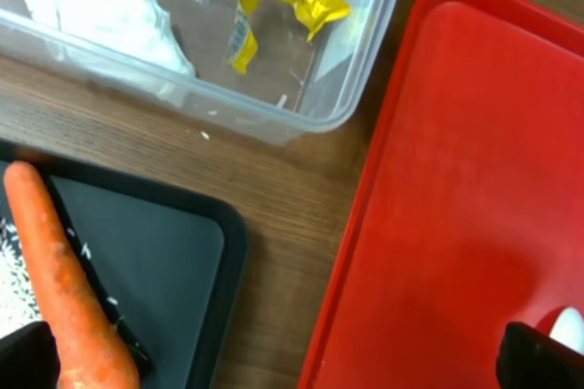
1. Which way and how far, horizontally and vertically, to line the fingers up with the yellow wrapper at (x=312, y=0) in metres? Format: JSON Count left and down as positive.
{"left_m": -0.019, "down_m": -0.051}
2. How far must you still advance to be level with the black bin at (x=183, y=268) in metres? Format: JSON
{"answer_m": 0.161}
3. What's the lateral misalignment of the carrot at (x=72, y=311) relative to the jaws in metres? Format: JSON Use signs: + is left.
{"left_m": 0.111}
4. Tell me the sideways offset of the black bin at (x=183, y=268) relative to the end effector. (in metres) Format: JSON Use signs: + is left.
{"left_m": 0.061}
